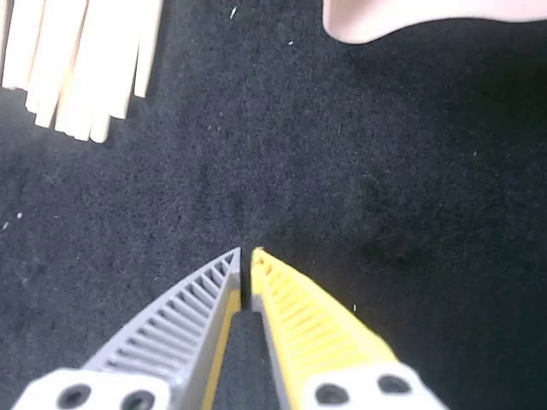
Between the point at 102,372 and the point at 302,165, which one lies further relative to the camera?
the point at 302,165

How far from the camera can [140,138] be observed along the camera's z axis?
146 millimetres

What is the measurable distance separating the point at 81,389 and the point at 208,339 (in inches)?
1.15

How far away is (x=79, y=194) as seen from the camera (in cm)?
14.8

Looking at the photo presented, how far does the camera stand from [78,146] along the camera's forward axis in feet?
0.49

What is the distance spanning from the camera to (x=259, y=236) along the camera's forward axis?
0.14 metres

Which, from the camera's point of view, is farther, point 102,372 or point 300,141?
point 300,141

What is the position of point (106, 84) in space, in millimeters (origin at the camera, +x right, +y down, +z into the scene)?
(-58, -43, 145)

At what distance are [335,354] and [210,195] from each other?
0.247ft

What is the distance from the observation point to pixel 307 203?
136 millimetres

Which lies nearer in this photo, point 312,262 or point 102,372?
point 102,372

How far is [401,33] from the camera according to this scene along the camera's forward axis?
135mm

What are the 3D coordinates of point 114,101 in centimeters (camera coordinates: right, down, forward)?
(-5.5, -3.7, 14.4)

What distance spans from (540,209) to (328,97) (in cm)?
7.8

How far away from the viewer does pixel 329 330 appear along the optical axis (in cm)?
9.0

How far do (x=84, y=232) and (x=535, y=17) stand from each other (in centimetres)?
17.3

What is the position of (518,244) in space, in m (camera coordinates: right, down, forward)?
(0.082, 0.014, 0.126)

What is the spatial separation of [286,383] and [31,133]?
0.14m

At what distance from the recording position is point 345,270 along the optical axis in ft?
0.44

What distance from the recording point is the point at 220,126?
0.14 meters

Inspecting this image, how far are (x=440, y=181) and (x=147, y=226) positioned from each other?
0.10 metres
